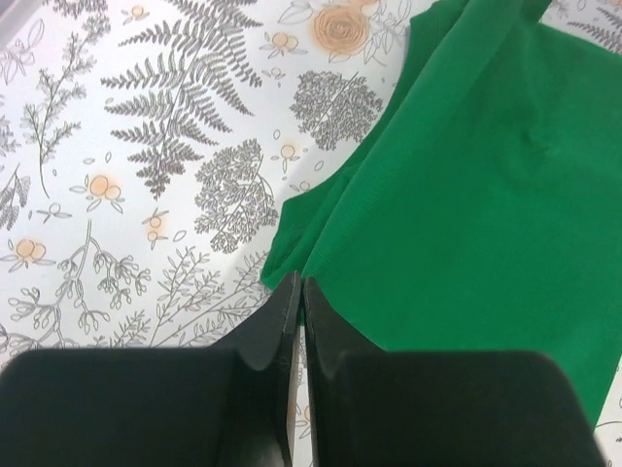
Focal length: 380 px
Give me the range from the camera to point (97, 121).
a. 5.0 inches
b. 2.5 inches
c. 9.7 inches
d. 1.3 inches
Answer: c.
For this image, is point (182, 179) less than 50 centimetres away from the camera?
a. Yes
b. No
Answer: a.
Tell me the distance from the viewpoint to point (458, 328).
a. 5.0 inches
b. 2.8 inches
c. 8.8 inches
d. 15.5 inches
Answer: c.
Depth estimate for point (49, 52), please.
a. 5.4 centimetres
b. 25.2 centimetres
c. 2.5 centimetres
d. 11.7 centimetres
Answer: b.
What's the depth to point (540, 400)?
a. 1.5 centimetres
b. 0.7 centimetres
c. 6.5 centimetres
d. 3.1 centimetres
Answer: d.
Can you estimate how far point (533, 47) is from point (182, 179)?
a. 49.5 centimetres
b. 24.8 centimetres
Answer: b.
